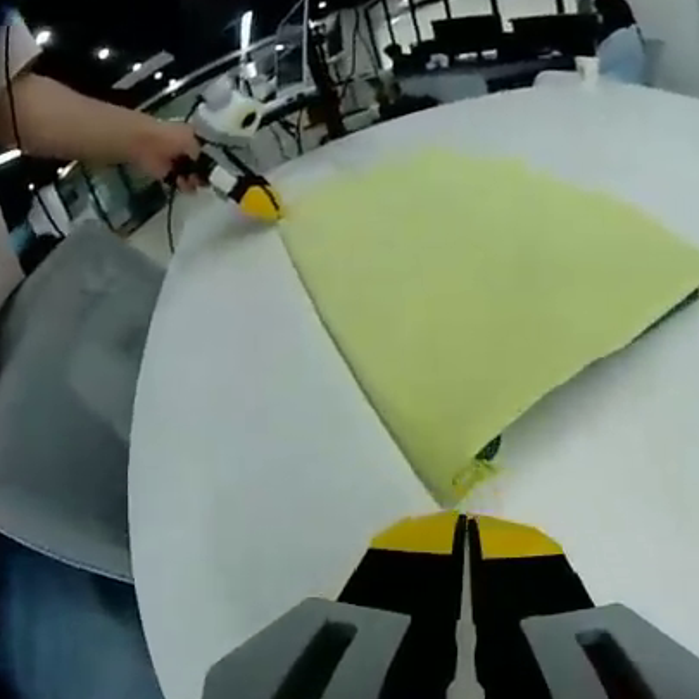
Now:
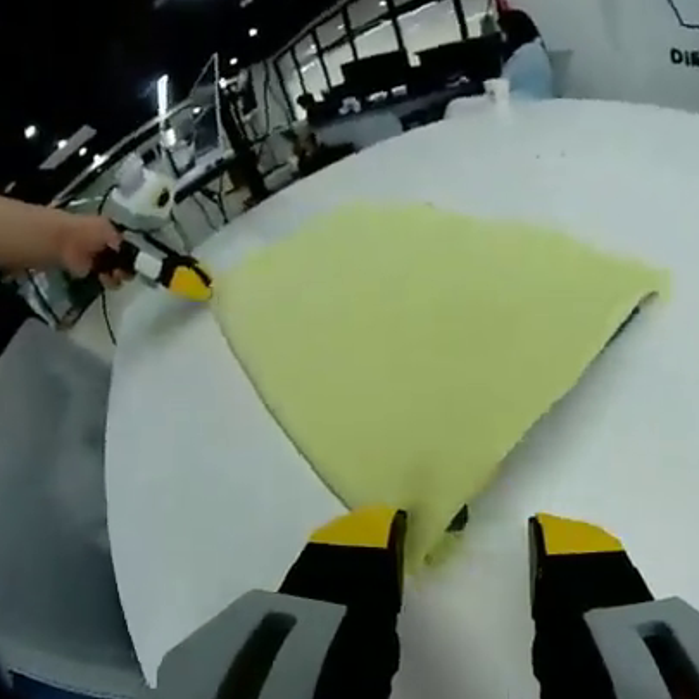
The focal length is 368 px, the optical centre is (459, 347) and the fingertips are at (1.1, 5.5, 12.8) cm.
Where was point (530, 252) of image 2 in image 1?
[596, 221]
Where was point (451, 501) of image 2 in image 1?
[486, 430]
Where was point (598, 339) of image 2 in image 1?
[652, 311]
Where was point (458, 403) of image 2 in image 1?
[505, 342]
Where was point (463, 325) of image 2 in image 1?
[519, 274]
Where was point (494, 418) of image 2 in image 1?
[542, 360]
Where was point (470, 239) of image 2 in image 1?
[539, 199]
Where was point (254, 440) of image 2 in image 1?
[303, 351]
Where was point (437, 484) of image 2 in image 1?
[475, 413]
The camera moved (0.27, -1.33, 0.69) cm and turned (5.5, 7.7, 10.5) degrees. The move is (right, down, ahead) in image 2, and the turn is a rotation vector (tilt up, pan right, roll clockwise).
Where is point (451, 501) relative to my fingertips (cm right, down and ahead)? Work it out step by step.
Match in image 1: (486, 430)
Lens distortion: too large to triangulate
Depth ≈ 13.0 cm
Right of the camera ≈ -0.3 cm
Down from the camera ≈ 5.8 cm
Offset = (right, down, depth) − fingertips = (-0.3, 5.8, 13.0) − (1.1, 5.5, 12.8) = (-1.4, 0.3, 0.2) cm
Would the fingertips close on that exact spot? yes
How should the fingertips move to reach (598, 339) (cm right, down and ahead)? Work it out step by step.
Match in image 1: (652, 311)
Lens distortion: too large to triangulate
Depth ≈ 17.0 cm
Right of the camera ≈ 6.7 cm
Down from the camera ≈ -0.4 cm
Offset = (right, down, depth) − fingertips = (6.7, -0.4, 17.0) − (1.1, 5.5, 12.8) = (5.6, -5.9, 4.2) cm
Would the fingertips close on that exact spot? no
